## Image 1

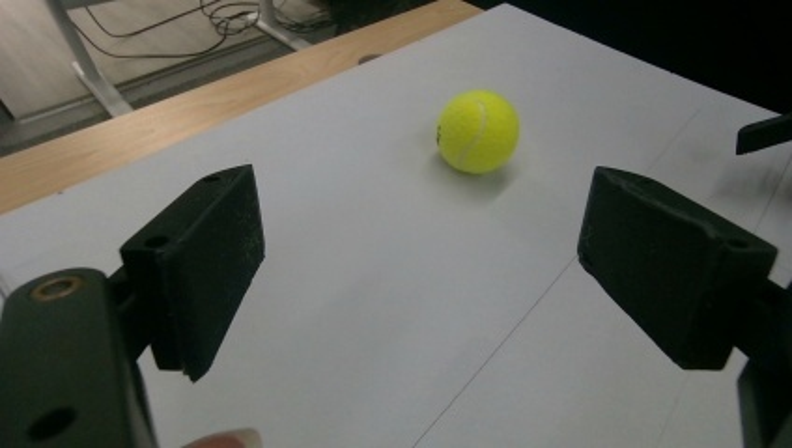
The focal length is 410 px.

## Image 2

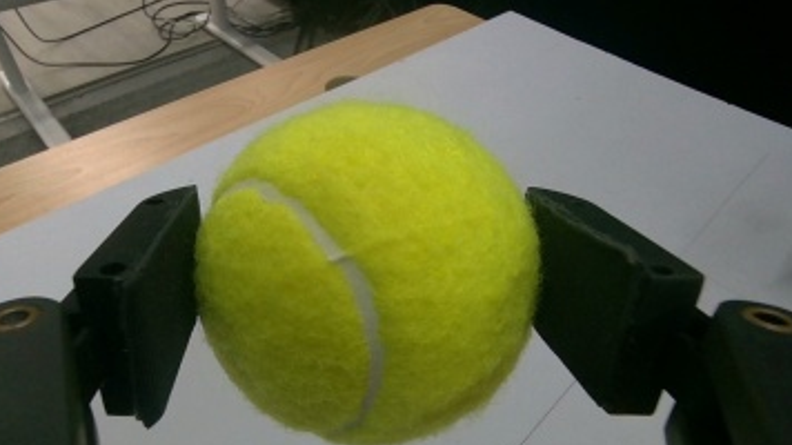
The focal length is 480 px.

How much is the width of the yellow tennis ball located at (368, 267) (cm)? 6.8 centimeters
